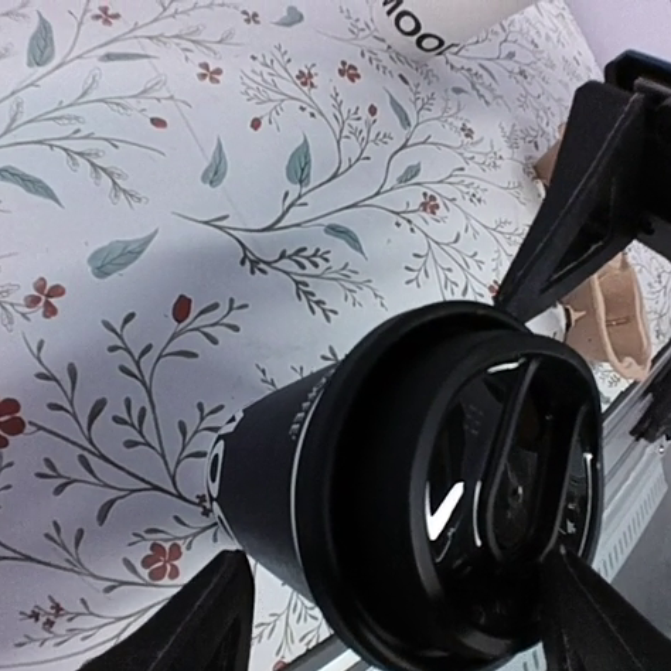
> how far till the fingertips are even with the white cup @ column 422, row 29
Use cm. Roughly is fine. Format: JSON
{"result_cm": 27}
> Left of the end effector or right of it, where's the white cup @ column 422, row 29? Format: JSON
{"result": "right"}
